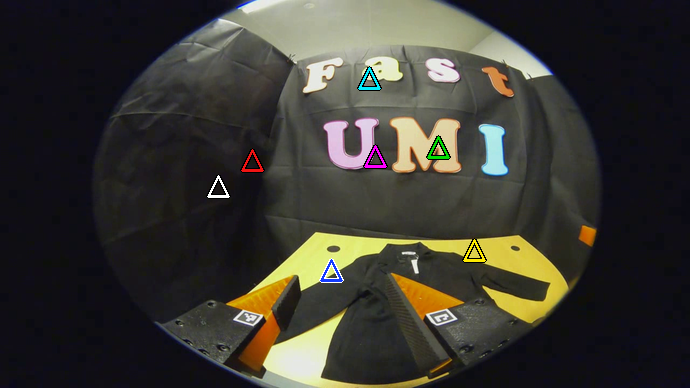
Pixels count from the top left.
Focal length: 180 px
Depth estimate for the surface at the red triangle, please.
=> 0.796 m
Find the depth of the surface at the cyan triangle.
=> 0.723 m
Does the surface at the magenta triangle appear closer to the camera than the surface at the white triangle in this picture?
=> no
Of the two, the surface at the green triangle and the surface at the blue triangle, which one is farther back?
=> the surface at the green triangle
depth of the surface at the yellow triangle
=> 0.514 m
